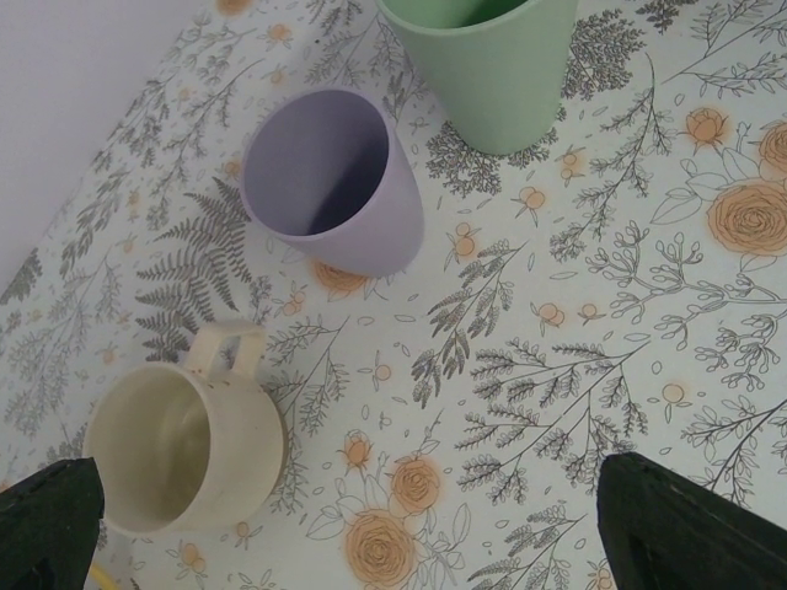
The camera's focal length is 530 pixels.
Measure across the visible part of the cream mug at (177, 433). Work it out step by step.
Real span ≈ 10.8 cm
Edge pixels: (83, 452), (277, 413)
Span in the image = √((277 - 83)² + (452 - 413)²) = 198 px
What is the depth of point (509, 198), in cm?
31.3
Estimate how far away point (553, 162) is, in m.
0.307
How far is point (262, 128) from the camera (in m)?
0.261
